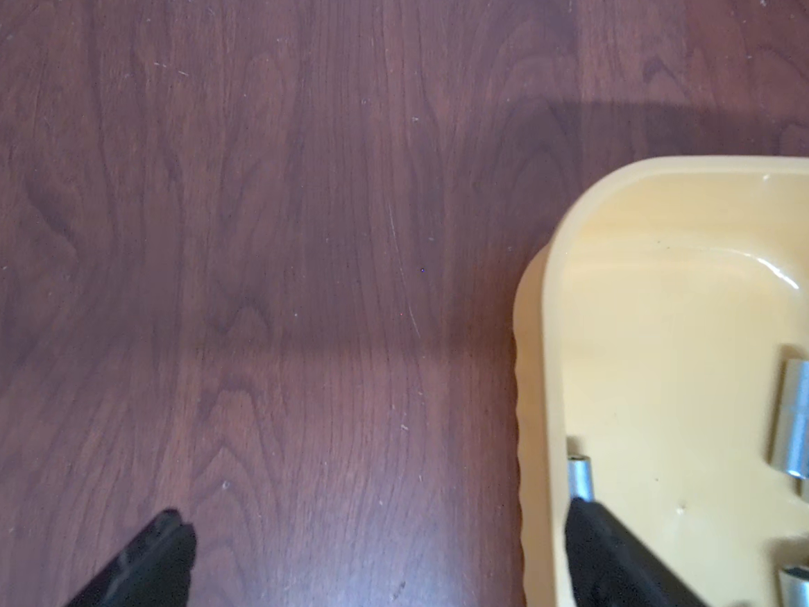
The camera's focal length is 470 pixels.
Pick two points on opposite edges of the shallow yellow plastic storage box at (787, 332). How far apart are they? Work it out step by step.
Physical size ≈ 16.4 cm
Edge pixels: (787, 159), (787, 559)
Size in the image = 559 - 159 = 400 px
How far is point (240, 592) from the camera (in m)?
0.188
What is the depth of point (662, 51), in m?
0.241
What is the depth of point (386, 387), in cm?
20.5
